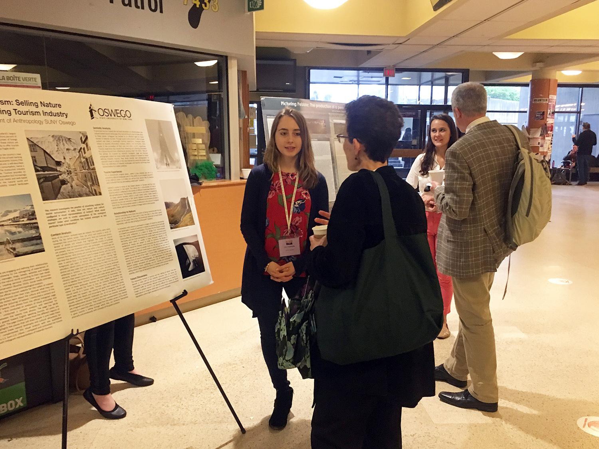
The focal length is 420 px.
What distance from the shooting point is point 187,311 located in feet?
12.0

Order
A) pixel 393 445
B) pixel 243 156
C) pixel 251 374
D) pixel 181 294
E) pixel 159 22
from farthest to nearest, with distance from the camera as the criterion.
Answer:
pixel 243 156 > pixel 159 22 > pixel 251 374 > pixel 181 294 > pixel 393 445

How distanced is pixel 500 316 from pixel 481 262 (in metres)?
1.74

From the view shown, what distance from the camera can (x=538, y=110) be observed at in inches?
392

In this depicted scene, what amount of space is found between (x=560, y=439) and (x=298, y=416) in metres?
1.29

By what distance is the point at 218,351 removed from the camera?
2930 mm

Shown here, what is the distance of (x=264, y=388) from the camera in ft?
8.14

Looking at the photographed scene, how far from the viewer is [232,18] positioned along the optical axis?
368 centimetres

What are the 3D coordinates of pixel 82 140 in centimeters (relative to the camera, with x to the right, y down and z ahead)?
(-79, -31, 153)

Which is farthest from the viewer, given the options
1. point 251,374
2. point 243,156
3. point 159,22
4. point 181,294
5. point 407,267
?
point 243,156

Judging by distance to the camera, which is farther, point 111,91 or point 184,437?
point 111,91

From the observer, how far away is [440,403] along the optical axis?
2330mm

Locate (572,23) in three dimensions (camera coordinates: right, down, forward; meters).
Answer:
(4.04, -2.99, 6.21)

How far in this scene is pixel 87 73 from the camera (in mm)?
3326

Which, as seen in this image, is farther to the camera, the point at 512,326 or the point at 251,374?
the point at 512,326

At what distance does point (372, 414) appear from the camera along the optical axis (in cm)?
151

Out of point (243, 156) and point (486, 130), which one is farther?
point (243, 156)

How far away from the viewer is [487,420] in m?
2.18

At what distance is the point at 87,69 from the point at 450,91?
27.9ft

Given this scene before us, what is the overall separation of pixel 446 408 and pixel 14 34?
3.55 meters

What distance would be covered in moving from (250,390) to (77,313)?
1.30 metres

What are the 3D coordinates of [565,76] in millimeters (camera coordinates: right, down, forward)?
(7680, -4270, 12094)

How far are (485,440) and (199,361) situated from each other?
1758mm
